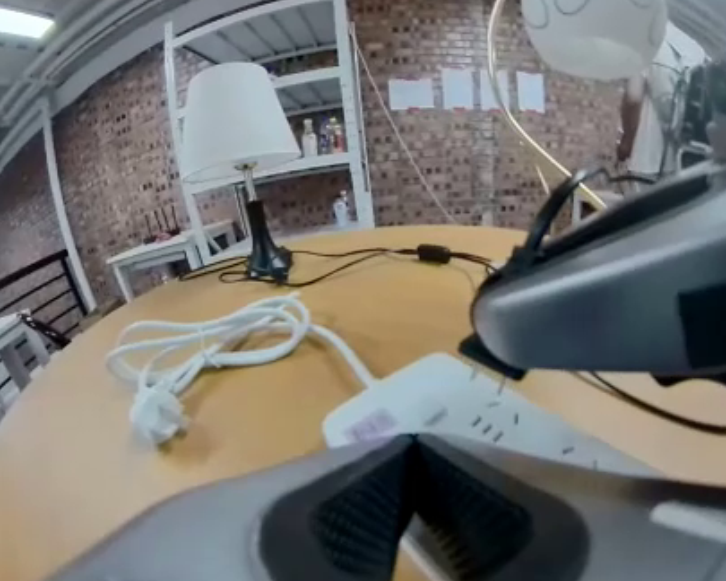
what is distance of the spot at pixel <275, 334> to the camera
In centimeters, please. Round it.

27 centimeters

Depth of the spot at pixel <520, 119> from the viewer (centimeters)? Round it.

147 centimeters

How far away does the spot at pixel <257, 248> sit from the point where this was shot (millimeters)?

483 millimeters

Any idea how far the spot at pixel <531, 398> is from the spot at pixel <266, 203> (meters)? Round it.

1.99 meters

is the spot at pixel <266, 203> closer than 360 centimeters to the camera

yes

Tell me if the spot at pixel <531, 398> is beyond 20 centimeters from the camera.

no

